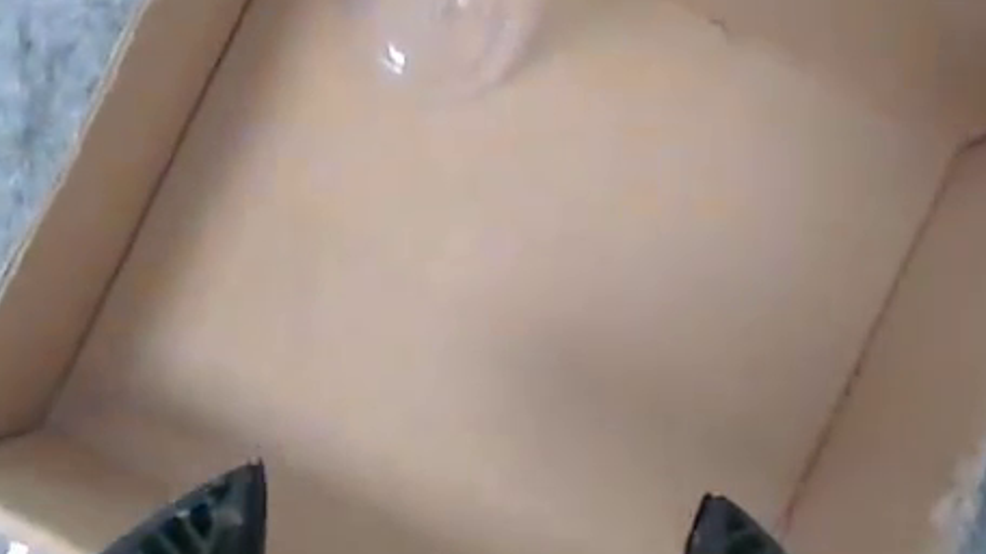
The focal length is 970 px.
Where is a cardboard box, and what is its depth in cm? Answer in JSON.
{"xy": [718, 256], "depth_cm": 21.4}
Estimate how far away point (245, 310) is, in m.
0.22
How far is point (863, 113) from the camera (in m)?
0.22
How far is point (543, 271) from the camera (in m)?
0.22
